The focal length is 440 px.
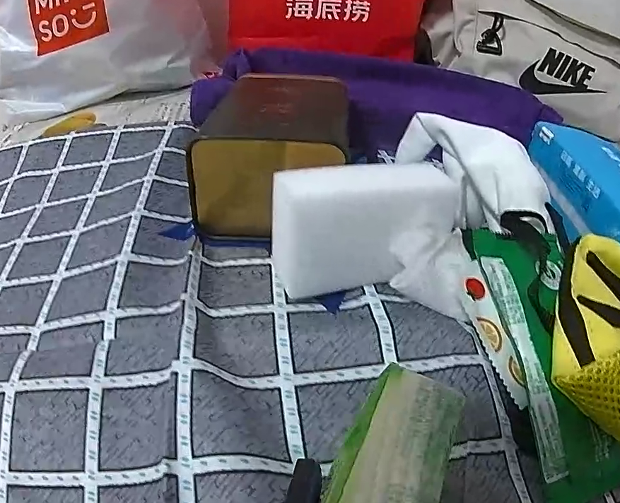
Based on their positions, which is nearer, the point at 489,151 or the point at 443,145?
the point at 489,151

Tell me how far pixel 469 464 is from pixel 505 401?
0.113 ft

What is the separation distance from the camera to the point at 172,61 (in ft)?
1.435

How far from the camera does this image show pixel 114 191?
0.271 meters

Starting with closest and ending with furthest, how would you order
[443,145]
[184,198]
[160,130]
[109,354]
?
[109,354] < [443,145] < [184,198] < [160,130]

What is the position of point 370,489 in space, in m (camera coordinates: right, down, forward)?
(0.012, 0.048, 0.077)

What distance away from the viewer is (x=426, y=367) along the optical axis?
0.171 m

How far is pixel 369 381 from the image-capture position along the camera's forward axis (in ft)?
0.543

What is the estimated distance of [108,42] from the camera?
379mm

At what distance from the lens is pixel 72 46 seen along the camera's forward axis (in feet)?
1.206

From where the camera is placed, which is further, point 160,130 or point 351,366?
point 160,130

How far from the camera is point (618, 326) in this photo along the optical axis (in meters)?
0.158

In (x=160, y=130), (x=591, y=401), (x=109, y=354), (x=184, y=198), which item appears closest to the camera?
(x=591, y=401)

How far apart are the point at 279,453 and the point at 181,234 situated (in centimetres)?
14.4

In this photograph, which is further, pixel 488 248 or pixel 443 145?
pixel 443 145

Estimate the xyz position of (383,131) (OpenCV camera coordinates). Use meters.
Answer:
(0.054, -0.096, 0.330)

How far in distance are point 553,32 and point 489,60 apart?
114 millimetres

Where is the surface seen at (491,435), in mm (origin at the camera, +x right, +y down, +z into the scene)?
(71, 70, 148)

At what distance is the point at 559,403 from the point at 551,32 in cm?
53.6

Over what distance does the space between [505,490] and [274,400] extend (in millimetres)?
95

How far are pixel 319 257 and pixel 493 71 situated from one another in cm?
44.8

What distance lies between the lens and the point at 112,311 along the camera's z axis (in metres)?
0.187

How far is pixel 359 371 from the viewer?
16.9cm
